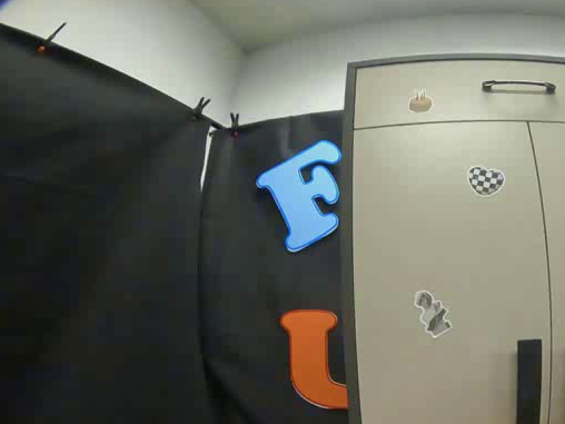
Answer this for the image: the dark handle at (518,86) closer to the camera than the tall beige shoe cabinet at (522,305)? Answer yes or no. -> no
